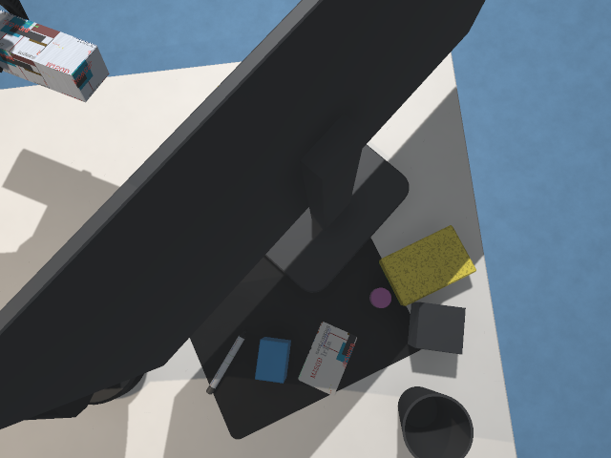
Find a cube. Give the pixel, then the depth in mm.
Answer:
[436,327], 558 mm

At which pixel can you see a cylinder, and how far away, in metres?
(380, 298), 0.601 metres

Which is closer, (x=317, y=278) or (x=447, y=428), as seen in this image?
(x=447, y=428)

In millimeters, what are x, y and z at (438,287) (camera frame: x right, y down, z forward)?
(176, 78, 587)

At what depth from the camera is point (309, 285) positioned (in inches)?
24.47

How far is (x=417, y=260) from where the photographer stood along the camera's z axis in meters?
0.594

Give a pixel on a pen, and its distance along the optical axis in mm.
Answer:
[225, 363], 611 mm

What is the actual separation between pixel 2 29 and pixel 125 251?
1.248 feet

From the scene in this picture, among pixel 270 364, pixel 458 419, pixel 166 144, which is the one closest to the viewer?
pixel 166 144

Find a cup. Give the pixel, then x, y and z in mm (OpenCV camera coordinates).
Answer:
(434,425), at (169, 256, 581)

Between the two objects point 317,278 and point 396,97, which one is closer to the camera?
point 396,97

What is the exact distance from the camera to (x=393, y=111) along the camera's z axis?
55.9cm

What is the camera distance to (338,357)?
613 millimetres

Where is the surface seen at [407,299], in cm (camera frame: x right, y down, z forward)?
(13.4, 9.3, 58.7)

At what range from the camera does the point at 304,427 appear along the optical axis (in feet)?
1.974

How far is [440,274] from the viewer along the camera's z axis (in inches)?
23.21

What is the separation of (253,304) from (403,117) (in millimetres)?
354

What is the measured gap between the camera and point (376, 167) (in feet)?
2.114

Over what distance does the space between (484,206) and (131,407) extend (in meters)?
1.232

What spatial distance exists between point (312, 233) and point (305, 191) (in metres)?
0.163

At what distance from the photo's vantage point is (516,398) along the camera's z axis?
1.365 metres
